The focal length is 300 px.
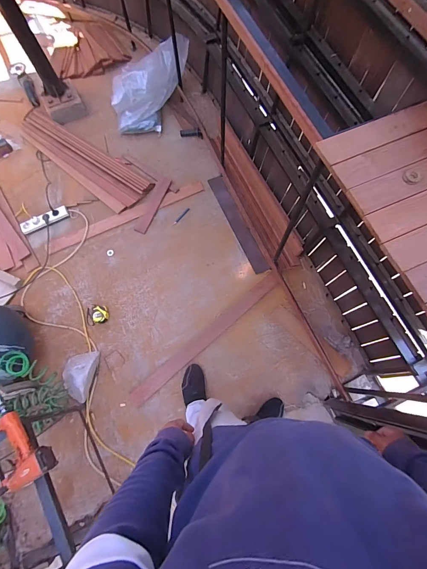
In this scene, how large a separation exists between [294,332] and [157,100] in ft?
4.757

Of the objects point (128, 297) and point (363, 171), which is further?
point (128, 297)

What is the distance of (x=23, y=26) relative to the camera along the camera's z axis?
1405mm

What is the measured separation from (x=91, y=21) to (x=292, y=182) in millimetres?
1840

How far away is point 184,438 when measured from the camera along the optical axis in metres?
0.616

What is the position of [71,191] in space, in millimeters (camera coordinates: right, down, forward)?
(-752, -498, 1576)

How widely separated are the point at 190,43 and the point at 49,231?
1295 millimetres

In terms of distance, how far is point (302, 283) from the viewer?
4.634ft

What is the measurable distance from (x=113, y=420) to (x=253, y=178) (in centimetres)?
129.1

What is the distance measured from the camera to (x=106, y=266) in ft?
4.841

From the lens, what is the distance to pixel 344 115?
1003 millimetres

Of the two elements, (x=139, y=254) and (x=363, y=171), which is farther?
(x=139, y=254)

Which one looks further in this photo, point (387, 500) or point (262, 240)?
point (262, 240)

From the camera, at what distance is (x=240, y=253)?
1450 mm

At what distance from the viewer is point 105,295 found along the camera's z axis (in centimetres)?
142.6

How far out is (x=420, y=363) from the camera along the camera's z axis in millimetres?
1062

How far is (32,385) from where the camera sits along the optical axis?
1.200 m

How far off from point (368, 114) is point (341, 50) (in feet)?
0.835

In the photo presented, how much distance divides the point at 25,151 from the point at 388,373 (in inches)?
85.90

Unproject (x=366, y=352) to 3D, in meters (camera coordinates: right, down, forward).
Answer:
(0.666, 0.297, 1.292)

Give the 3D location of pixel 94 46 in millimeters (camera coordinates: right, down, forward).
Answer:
(-768, -1538, 1893)

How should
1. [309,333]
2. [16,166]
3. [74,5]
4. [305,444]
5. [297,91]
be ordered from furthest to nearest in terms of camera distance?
[74,5], [16,166], [309,333], [297,91], [305,444]

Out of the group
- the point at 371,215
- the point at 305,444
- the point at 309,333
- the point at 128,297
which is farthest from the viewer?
the point at 128,297
